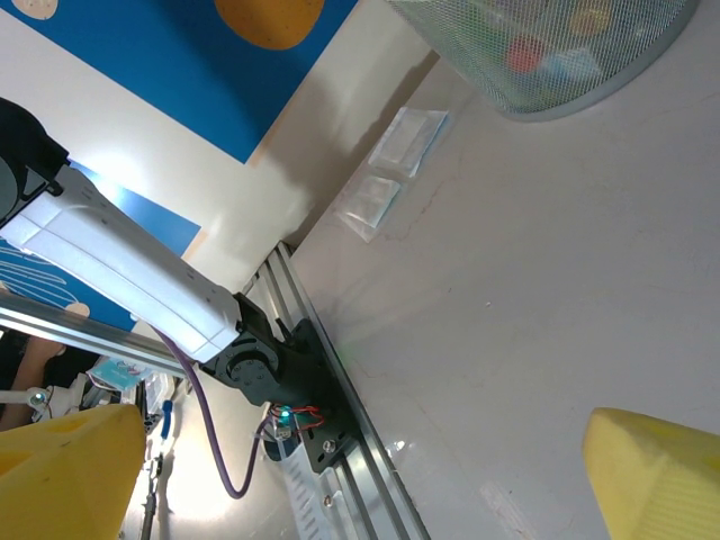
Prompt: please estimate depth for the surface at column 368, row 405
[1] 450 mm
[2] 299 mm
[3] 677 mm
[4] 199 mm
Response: 1

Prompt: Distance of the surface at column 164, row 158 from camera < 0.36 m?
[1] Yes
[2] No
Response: 2

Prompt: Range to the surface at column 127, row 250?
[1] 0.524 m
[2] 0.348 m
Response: 2

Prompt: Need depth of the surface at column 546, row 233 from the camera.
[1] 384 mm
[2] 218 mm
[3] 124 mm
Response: 1

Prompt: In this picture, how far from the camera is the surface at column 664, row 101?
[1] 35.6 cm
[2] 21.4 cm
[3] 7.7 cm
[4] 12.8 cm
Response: 1

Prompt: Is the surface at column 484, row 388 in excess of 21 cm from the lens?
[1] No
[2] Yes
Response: 2

